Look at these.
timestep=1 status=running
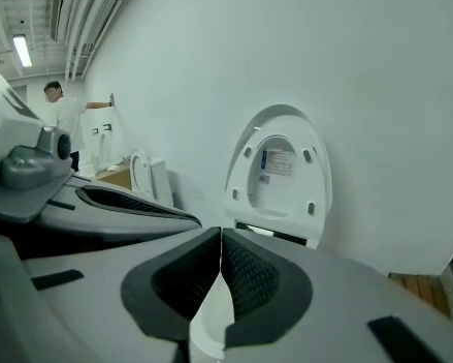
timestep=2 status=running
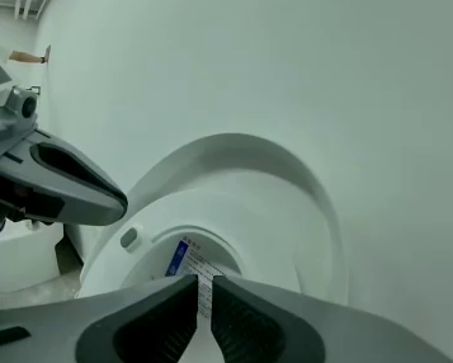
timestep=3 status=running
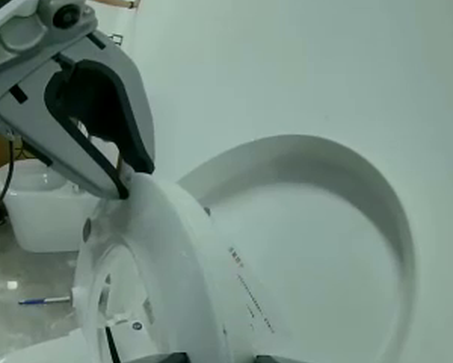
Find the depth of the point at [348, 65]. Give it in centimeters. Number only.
29.3
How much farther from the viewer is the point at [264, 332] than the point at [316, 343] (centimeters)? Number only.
4.3
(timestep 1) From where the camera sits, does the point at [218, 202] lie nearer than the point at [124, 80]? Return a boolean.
true
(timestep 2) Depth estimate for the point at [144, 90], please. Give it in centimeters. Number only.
45.5
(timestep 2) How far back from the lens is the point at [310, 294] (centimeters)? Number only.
21.5
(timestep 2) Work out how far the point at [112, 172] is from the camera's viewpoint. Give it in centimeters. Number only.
56.0
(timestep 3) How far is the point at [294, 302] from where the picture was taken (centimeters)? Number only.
22.1
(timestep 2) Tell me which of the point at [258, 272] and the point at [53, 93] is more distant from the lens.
point at [53, 93]
